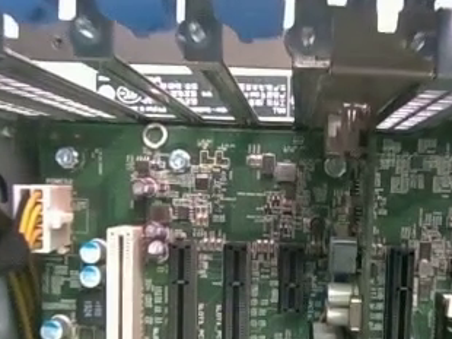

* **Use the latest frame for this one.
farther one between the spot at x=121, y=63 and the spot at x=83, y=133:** The spot at x=83, y=133
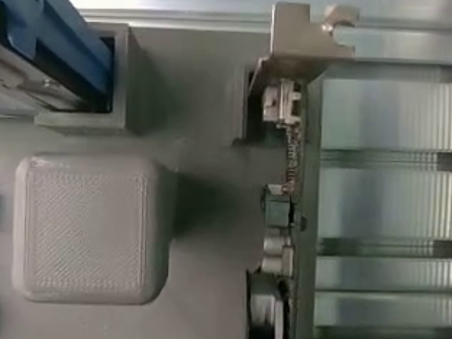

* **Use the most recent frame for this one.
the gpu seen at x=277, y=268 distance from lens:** 17.7 centimeters
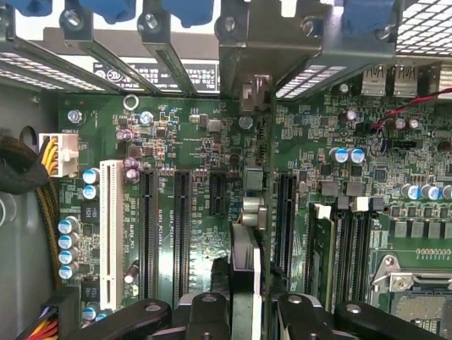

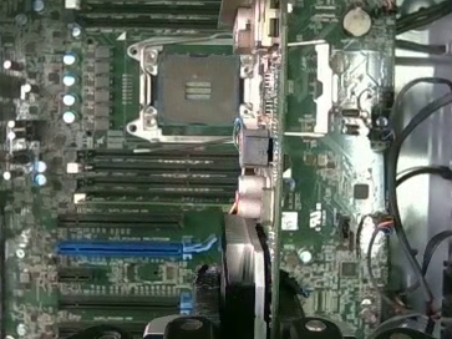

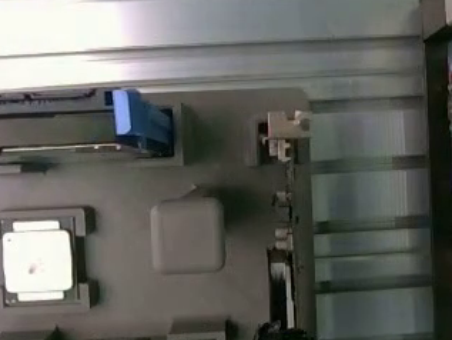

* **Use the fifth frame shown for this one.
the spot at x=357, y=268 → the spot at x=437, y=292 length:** 5.3 centimeters
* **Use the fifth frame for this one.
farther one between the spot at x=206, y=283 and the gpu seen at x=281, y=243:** The spot at x=206, y=283
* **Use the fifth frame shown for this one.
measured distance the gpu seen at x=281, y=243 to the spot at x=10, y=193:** 18.2 centimeters
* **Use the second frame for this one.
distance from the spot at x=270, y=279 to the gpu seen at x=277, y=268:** 0.4 centimeters
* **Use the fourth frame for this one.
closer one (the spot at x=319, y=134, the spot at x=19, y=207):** The spot at x=319, y=134
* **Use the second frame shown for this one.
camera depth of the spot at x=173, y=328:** 24.7 centimeters
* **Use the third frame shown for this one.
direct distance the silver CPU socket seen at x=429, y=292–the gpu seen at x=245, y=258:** 14.6 centimeters
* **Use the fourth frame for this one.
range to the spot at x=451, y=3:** 36.1 centimeters
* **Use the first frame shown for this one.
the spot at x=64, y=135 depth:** 22.7 centimeters
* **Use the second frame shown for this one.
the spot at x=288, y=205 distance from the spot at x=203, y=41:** 10.4 centimeters
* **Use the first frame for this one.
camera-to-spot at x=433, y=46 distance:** 10.5 centimeters
